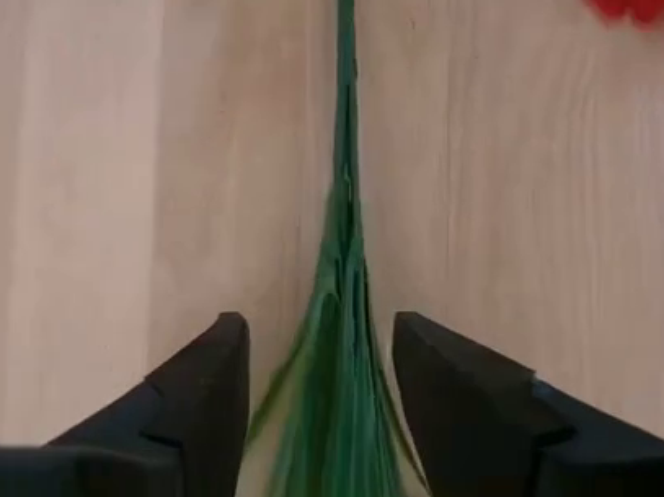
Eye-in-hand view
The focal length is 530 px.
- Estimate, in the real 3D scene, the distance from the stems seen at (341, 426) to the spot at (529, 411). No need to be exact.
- around 0.09 meters
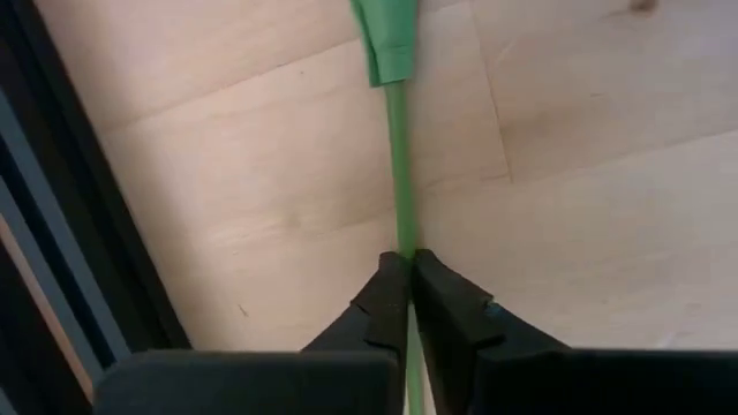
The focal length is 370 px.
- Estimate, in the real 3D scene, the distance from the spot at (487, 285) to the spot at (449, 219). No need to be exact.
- around 0.02 meters
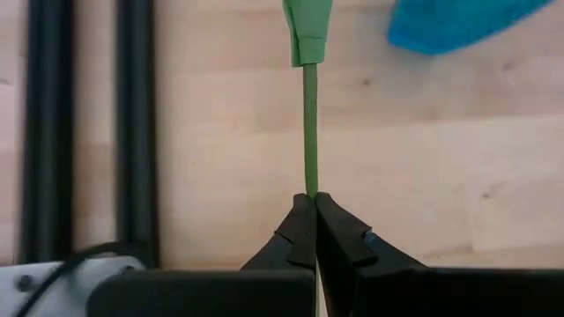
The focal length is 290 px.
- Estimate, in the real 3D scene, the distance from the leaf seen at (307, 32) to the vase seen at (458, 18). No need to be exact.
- around 0.13 meters
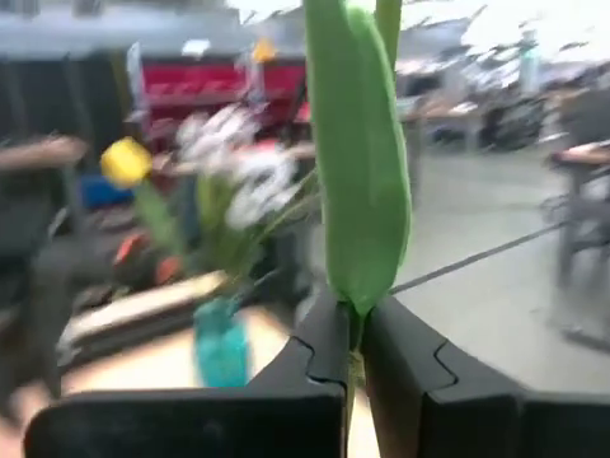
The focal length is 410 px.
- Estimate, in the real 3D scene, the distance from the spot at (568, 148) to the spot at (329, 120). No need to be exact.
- around 2.88 meters
